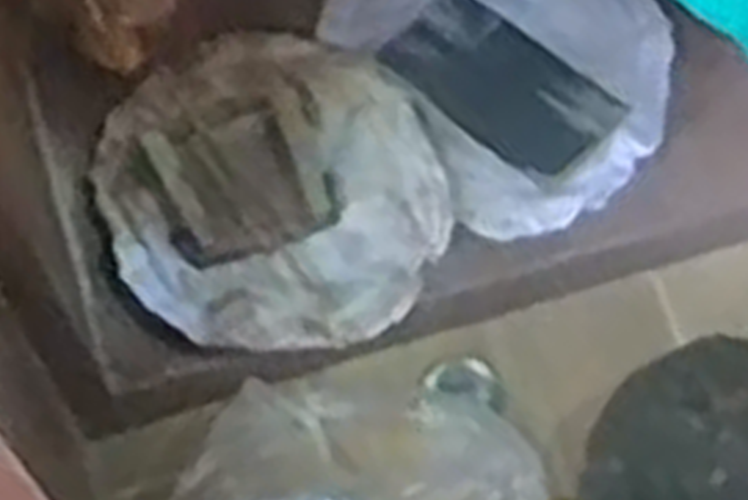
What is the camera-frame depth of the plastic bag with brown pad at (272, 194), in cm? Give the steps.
Edge pixels: (90, 187), (451, 187)
Real size across the line of sight ≈ 18.4 cm
Size in pixels = 451 - 90 = 361 px
Focal length ≈ 1790 px
Distance = focal length * real size / size in pixels = 1790 * 18.4 / 361 = 91.2 cm
